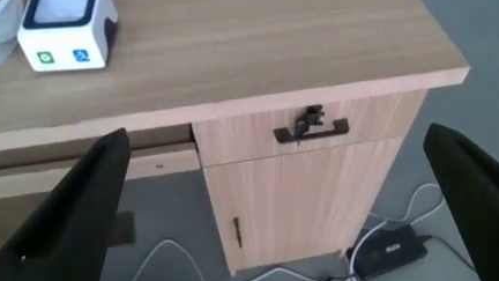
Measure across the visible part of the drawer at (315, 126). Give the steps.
Actual size ≈ 32.6 cm
Opposite edges: (197, 145), (417, 111)
Size in pixels = √((417 - 197)² + (145 - 111)²) = 223 px
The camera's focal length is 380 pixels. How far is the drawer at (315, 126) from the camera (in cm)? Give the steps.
Depth = focal length · actual size / size in pixels = 380 · 32.6 / 223 = 55.6 cm
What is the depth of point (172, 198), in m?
1.165
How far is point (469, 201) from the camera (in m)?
0.100
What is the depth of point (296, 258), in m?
1.026
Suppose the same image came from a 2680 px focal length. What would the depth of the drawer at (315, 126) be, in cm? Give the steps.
Depth = focal length · actual size / size in pixels = 2680 · 32.6 / 223 = 391.8 cm
